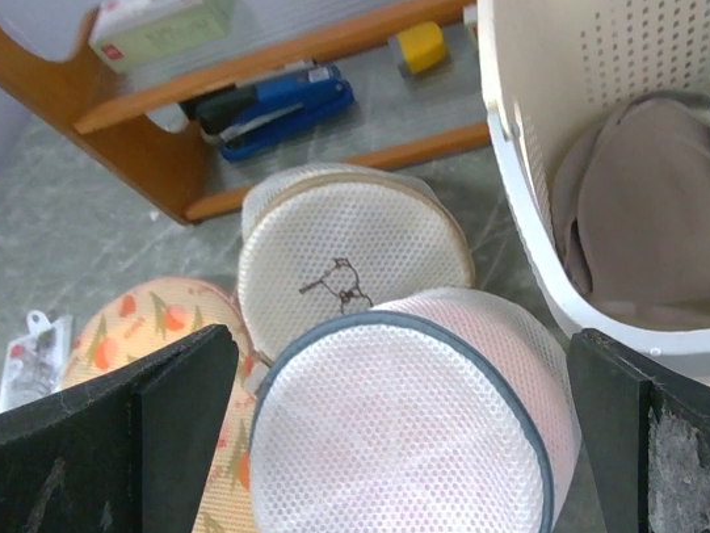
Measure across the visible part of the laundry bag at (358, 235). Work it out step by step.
Actual size ≈ 14.0 cm
Endpoints: (238, 280), (440, 205)
Apparent size = √((440 - 238)² + (280 - 205)²) = 215 px
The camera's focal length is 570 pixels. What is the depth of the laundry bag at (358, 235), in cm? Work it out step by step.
Distance = focal length · actual size / apparent size = 570 · 14.0 / 215 = 37.1 cm
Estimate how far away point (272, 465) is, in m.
0.30
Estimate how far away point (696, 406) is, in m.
0.09
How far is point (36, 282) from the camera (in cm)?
63.6
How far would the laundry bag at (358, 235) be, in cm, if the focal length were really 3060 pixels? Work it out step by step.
Distance = focal length · actual size / apparent size = 3060 · 14.0 / 215 = 199.3 cm
